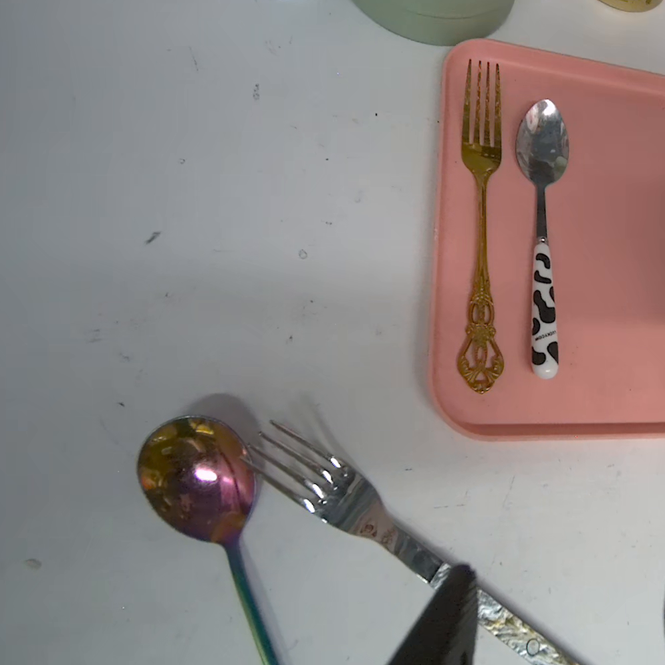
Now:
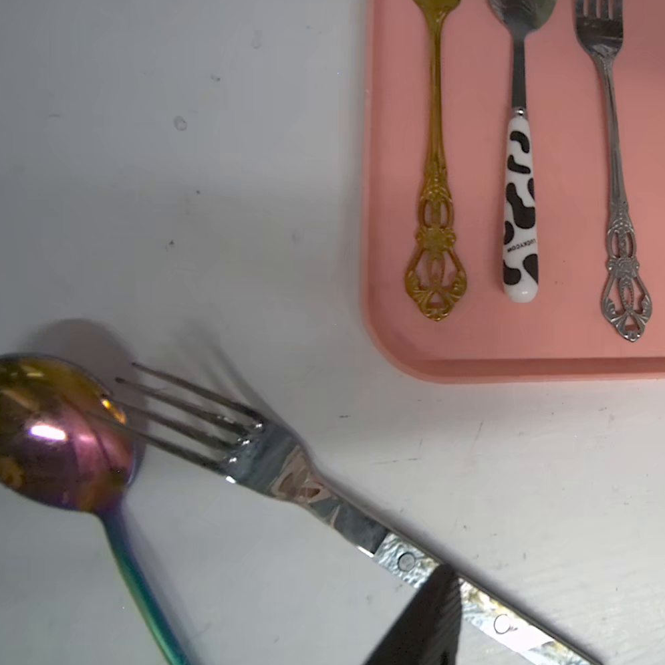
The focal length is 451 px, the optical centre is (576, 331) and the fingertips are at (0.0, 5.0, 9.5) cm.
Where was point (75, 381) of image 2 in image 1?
[227, 436]
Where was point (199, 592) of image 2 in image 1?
[292, 613]
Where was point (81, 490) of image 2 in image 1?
[218, 521]
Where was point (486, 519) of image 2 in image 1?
[518, 557]
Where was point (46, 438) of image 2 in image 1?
[203, 479]
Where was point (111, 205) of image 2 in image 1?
[252, 311]
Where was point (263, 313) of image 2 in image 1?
[353, 389]
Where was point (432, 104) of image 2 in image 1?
[479, 237]
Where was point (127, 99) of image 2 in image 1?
[268, 238]
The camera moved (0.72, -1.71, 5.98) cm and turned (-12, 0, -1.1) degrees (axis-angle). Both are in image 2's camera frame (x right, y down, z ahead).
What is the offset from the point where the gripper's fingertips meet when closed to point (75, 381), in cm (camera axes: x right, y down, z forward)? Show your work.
Match in image 1: (227, 436)
Lens distortion: small
Corrected for the turn = (227, 436) rotated by (12, 0, 1.1) degrees = (235, 333)
Shift in x = 235 - 75 = 160 px
Pixels from centre = 235 - 576 = -341 px
Depth = (focal length · move right - pixels from centre · move ahead) / shift = (451 · 0.72 - (-341) · 5.98) / 160 = (324.72 - (-2039.18)) / 160 = 2363.9 / 160 = 14.8 cm
Right of the camera ≈ -16.5 cm
Down from the camera ≈ 1.5 cm
From the fingertips = (right, down, depth) - fingertips = (-16.5, 1.5, 14.8) - (0.0, 5.0, 9.5) = (-16.5, -3.5, 5.3) cm
Between the fingers? no
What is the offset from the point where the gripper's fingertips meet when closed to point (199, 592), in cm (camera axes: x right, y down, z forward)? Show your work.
Match in image 1: (292, 613)
Lens distortion: small
Corrected for the turn = (292, 613) rotated by (12, 0, 1.1) degrees = (315, 491)
Shift in x = 315 - 199 = 116 px
Pixels from centre = 315 - 576 = -261 px
Depth = (focal length · move right - pixels from centre · move ahead) / shift = (451 · 0.72 - (-261) · 5.98) / 116 = (324.72 - (-1560.78)) / 116 = 1885.5 / 116 = 16.3 cm
Right of the camera ≈ -13.7 cm
Down from the camera ≈ 8.9 cm
From the fingertips = (right, down, depth) - fingertips = (-13.7, 8.9, 16.3) - (0.0, 5.0, 9.5) = (-13.7, 3.9, 6.8) cm
Between the fingers? no
